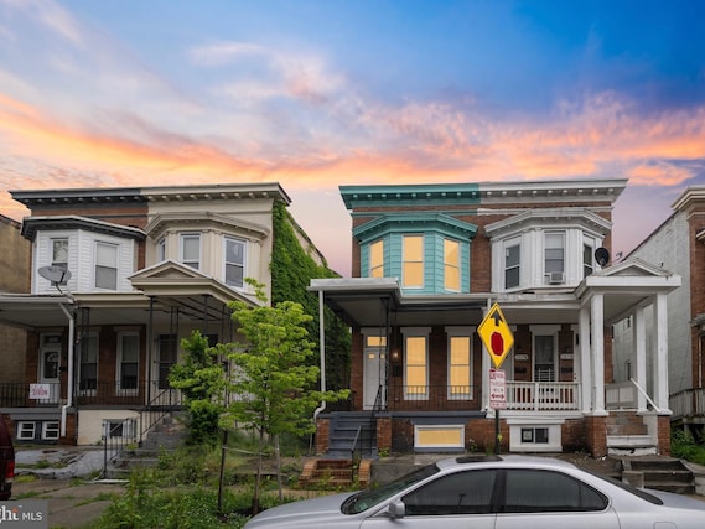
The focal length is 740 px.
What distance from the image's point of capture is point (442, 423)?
19.6m

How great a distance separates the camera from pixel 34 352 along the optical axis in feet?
84.3

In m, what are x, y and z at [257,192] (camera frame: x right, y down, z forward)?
(-3.17, -2.39, 24.65)

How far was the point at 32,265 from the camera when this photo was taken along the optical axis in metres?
24.9

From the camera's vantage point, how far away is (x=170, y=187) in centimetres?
2517

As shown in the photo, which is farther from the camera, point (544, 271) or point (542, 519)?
point (544, 271)

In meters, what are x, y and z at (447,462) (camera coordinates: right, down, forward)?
(1.09, 2.27, 8.47)

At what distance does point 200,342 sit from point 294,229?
44.7ft

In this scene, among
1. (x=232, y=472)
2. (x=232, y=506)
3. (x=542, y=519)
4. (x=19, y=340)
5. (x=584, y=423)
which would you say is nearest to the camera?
(x=542, y=519)

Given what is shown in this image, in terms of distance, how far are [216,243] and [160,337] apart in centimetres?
383

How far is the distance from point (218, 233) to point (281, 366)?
12.5 m

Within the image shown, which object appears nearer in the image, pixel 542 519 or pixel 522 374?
pixel 542 519

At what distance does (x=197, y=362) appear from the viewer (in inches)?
648

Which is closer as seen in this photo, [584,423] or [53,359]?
[584,423]

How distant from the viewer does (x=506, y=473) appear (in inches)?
308

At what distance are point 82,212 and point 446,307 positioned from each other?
537 inches

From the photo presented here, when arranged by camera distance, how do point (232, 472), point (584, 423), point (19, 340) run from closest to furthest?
1. point (232, 472)
2. point (584, 423)
3. point (19, 340)

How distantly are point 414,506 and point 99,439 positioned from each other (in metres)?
15.9

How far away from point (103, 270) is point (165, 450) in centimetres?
945

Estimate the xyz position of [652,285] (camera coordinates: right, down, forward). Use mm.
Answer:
(7316, 514, 18008)

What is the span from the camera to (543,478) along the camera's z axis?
307 inches

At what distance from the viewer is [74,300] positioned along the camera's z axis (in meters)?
21.5

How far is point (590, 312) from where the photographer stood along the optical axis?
65.4 ft
